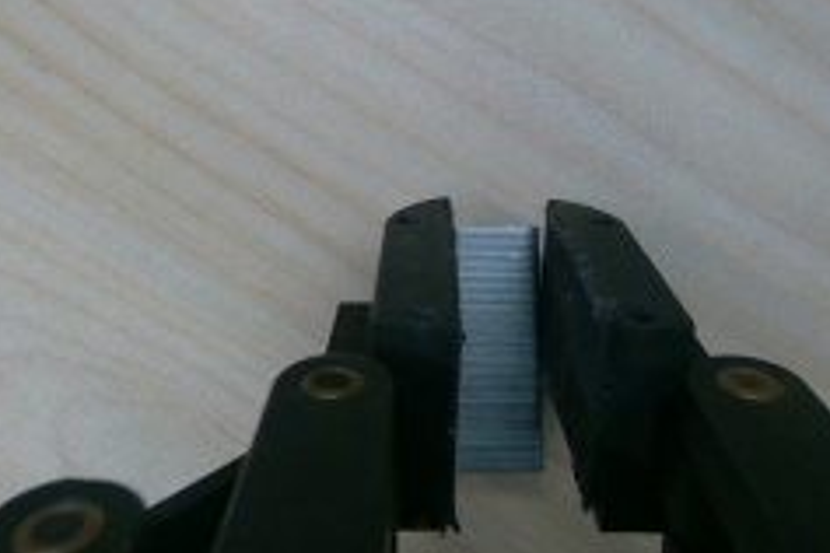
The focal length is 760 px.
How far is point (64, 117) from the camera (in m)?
0.12
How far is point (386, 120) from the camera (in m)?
0.12
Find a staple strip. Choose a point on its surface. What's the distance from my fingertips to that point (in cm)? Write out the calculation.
Where the fingertips would meet: pixel (493, 260), depth ≈ 11.2 cm
Staple strip: pixel (499, 351), depth ≈ 9.0 cm
Ahead = object depth - fingertip depth = 9.0 - 11.2 = -2.2 cm
Right of the fingertips ≈ -0.1 cm
Down from the fingertips ≈ 0.9 cm
Total distance = √(ahead² + right² + down²) = √((-2.2)² + (-0.1)² + 0.9²) = 2.4 cm
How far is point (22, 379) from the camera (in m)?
0.12
